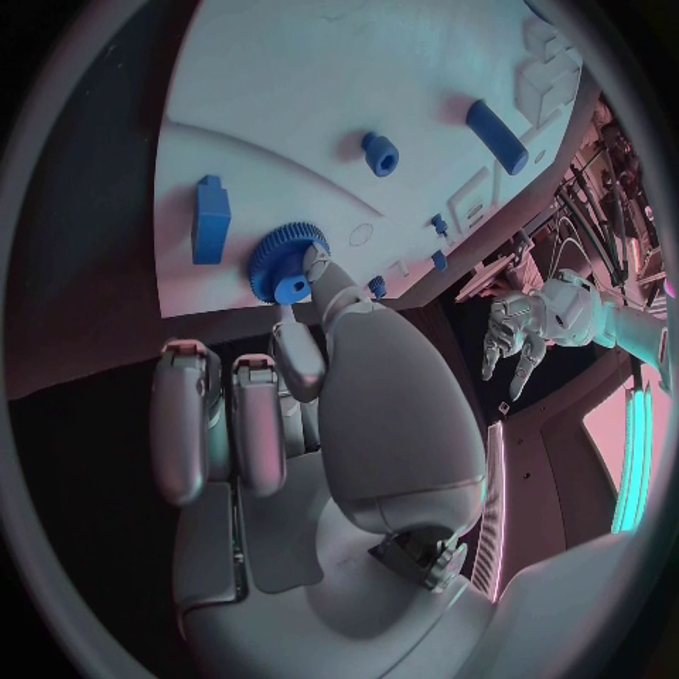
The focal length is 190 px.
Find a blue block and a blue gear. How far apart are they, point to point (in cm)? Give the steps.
Blue block: pixel (214, 218), depth ≈ 5.5 cm
Blue gear: pixel (282, 263), depth ≈ 11.4 cm
Difference across the image ≈ 1.1 cm
Depth difference = 11.4 - 5.5 = 5.9 cm
Straight-line distance = √(difference across the image² + depth difference²) = √(1.1² + 5.9²) = 6.0 cm
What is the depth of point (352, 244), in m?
0.16
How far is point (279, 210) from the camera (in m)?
0.10
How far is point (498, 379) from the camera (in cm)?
208.7
